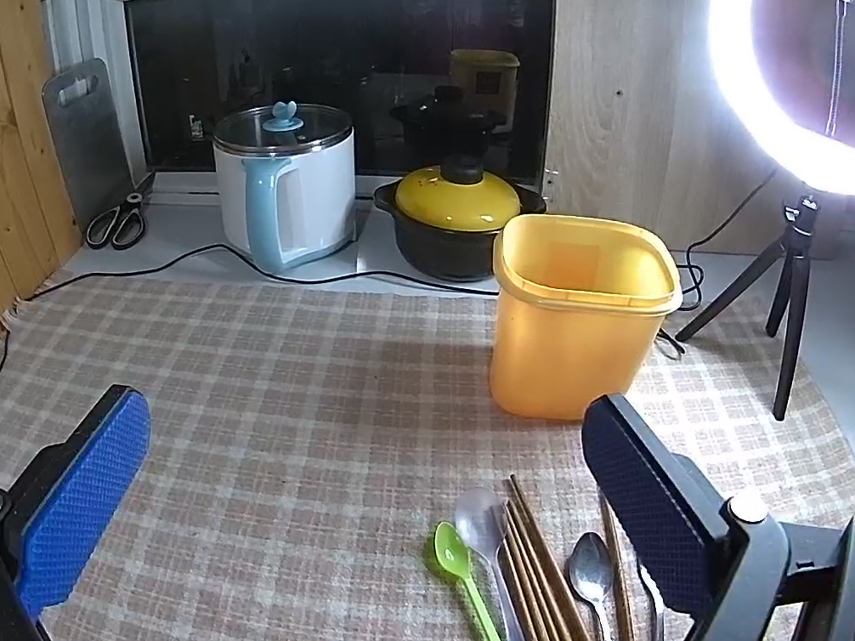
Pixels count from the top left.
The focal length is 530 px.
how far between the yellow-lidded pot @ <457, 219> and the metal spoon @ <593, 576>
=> Around 14 in.
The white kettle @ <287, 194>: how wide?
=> Around 6 in.
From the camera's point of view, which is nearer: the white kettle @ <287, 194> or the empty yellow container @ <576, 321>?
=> The empty yellow container.
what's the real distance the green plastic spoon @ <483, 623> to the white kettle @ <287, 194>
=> Around 17 in.
